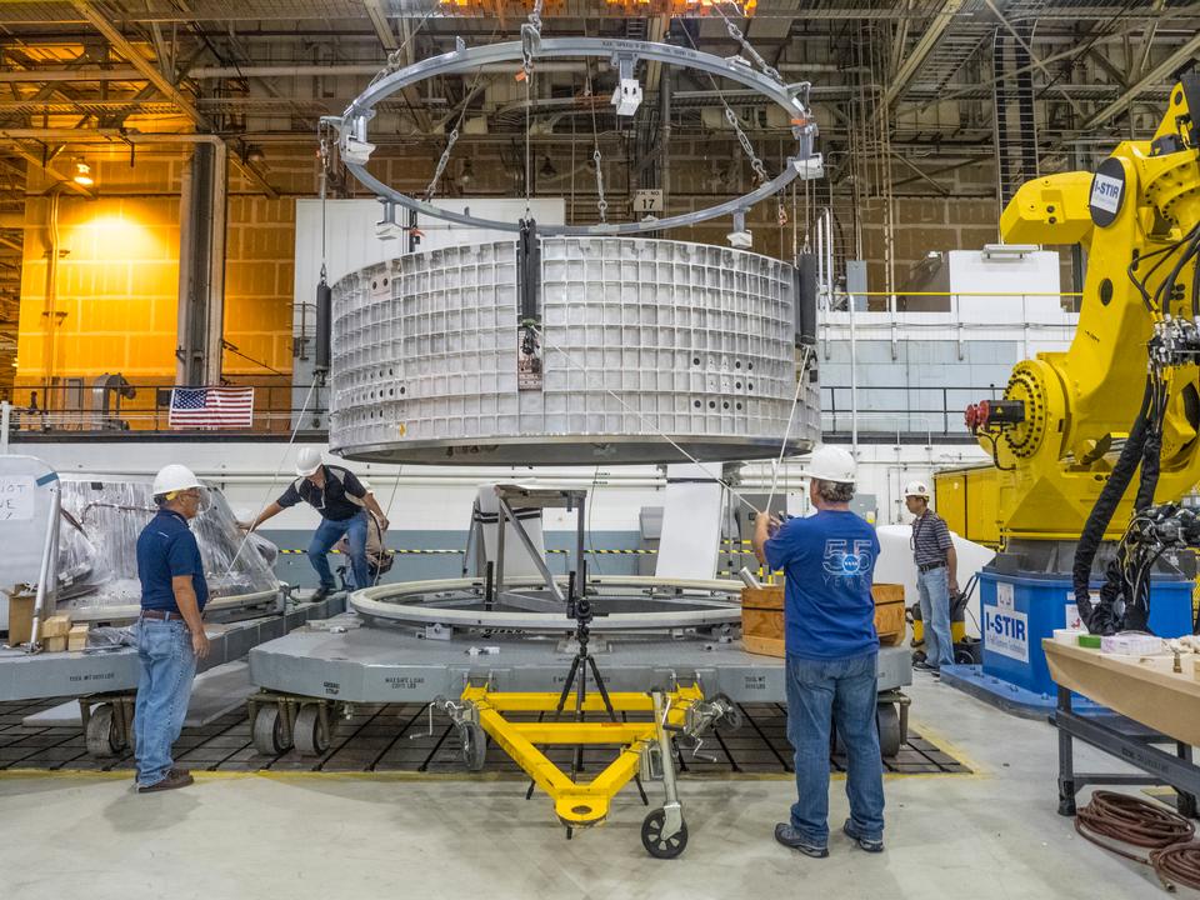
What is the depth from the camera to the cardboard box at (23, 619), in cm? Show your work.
Edge pixels: (22, 592), (20, 645)
Real size across the view: about 32.6 cm
Size in pixels = sqrt((22 - 20)^2 + (645 - 592)^2) = 53 px
Focal length: about 850 px
Distance from the camera = focal length * real size / size in pixels = 850 * 32.6 / 53 = 522.8 cm
